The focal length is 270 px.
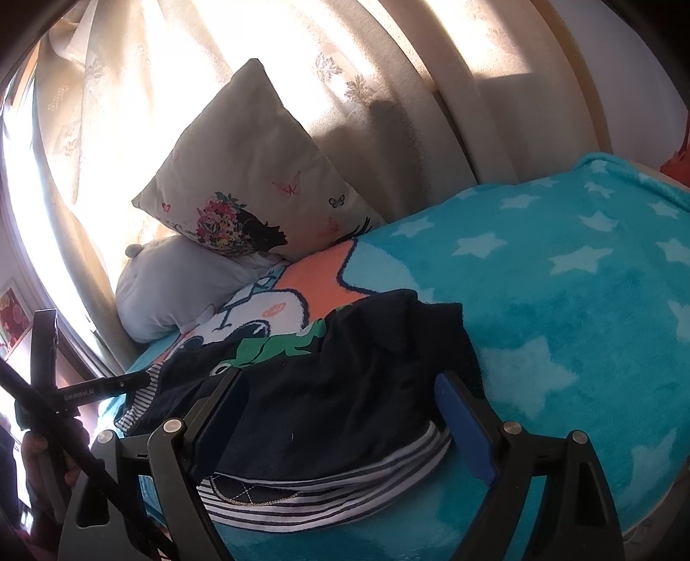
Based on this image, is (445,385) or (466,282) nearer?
(445,385)

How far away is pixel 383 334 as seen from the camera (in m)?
0.152

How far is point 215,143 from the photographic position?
0.952ft

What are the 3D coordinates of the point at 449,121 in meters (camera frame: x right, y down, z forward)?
(0.171, -0.278, 0.324)

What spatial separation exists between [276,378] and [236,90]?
34.3cm

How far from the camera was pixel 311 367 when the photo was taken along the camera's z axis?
17.9 centimetres

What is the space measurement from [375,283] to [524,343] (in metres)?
0.175

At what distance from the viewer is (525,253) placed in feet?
0.651

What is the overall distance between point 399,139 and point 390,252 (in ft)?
0.655

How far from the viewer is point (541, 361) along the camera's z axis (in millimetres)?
119

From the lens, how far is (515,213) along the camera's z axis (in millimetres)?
257

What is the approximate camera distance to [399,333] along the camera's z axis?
141mm

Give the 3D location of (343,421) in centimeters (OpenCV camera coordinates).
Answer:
(0.2, 6.8, 13.5)

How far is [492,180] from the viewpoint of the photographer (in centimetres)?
35.9

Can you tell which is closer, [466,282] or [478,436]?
[478,436]

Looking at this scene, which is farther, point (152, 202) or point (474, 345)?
point (152, 202)

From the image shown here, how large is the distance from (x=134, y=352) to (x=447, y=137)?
0.826 metres

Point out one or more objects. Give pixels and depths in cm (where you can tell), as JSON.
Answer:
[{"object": "curtain", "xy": [172, 86]}, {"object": "pants", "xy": [345, 388], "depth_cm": 15.5}]
